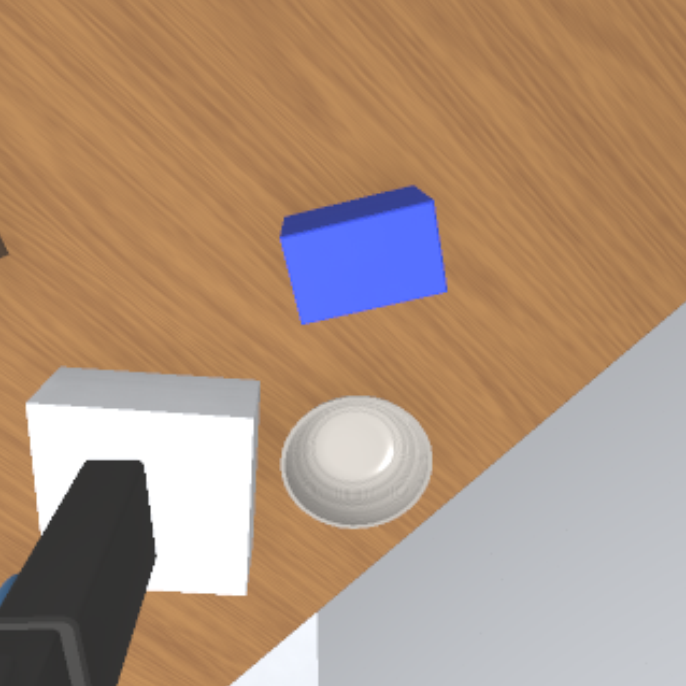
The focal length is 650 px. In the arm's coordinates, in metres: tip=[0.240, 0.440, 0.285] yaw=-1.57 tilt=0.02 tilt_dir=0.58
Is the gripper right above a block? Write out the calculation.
Block: at (364, 254)
Going straight down, the gripper lands at: (346, 236)
Offset right in the image: about 0.010 m
Offset up in the image: about -0.010 m
Image right, in the arm's axes = (cos(yaw), sin(yaw)) = (cos(-1.57), sin(-1.57)) = (0.001, -1.000)
Image up, in the arm's axes = (-sin(yaw), cos(yaw)) = (1.000, 0.001)
Move = offset right * image right + offset up * image up = 0.010 * (0.001, -1.000) + (-0.010) * (1.000, 0.001) = (-0.010, -0.010) m
Target = tip + move = (0.240, 0.440) + (-0.010, -0.010) = (0.230, 0.430) m
Distance to move = sqrt((-0.010)^2 + (-0.010)^2) = 0.014 m
Lined up (within 0.02 m)? 0.014 < 0.02, so yes
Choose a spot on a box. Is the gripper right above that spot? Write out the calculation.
Box: at (179, 459)
Going straight down, the gripper lands at: (346, 236)
Offset right in the image: about -0.107 m
Offset up in the image: about -0.146 m
Image right, in the arm's axes = (cos(yaw), sin(yaw)) = (cos(-1.57), sin(-1.57)) = (0.001, -1.000)
Image up, in the arm's axes = (-sin(yaw), cos(yaw)) = (1.000, 0.001)
Move = offset right * image right + offset up * image up = -0.107 * (0.001, -1.000) + (-0.146) * (1.000, 0.001) = (-0.146, 0.107) m
Target = tip + move = (0.240, 0.440) + (-0.146, 0.107) = (0.094, 0.547) m
Distance to move = sqrt((-0.146)^2 + 0.107^2) = 0.181 m
Lined up (within 0.02 m)? 0.181 >= 0.02, so no
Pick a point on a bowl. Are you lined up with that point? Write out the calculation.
Bowl: at (355, 461)
Going straight down, the gripper lands at: (346, 236)
Offset right in the image: about 0.014 m
Offset up in the image: about -0.183 m
Image right, in the arm's axes = (cos(yaw), sin(yaw)) = (cos(-1.57), sin(-1.57)) = (0.001, -1.000)
Image up, in the arm's axes = (-sin(yaw), cos(yaw)) = (1.000, 0.001)
Move = offset right * image right + offset up * image up = 0.014 * (0.001, -1.000) + (-0.183) * (1.000, 0.001) = (-0.183, -0.014) m
Target = tip + move = (0.240, 0.440) + (-0.183, -0.014) = (0.057, 0.426) m
Distance to move = sqrt((-0.183)^2 + (-0.014)^2) = 0.184 m
Lined up (within 0.02 m)? 0.184 >= 0.02, so no
